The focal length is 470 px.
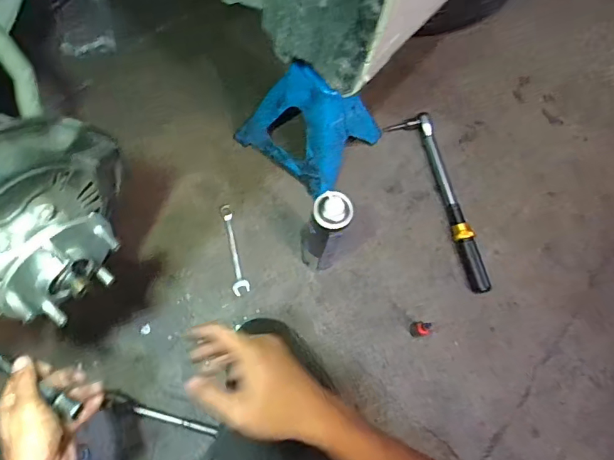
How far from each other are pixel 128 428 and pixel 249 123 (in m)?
0.623

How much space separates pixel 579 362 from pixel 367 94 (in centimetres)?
74.0

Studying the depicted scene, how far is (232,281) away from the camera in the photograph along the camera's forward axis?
3.041ft

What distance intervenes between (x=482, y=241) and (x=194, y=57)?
0.757 m

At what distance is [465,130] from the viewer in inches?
41.72

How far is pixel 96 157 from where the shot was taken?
1.668 feet

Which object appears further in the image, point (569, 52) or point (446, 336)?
point (569, 52)

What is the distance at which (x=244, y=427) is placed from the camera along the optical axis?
423 mm

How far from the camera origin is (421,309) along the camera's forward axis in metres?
0.933

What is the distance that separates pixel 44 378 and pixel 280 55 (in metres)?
0.506

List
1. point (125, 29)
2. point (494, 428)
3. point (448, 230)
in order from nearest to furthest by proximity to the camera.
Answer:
point (494, 428), point (448, 230), point (125, 29)

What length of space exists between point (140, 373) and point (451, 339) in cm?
59.1

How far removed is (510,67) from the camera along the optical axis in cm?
117.7

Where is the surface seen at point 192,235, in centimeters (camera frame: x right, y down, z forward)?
(-23.3, 1.1, 94.5)

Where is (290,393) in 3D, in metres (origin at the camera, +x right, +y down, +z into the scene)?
(-0.015, 0.150, 0.435)

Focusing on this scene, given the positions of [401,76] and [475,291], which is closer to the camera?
[475,291]

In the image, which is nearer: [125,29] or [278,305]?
[278,305]

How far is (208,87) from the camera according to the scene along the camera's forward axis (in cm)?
107.7

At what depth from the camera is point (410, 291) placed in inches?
36.97

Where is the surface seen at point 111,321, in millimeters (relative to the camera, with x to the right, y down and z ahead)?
(-377, 176, 889)

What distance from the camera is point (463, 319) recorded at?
3.066 feet

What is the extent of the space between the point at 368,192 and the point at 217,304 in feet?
1.296

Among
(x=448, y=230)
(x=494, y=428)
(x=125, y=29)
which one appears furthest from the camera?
(x=125, y=29)
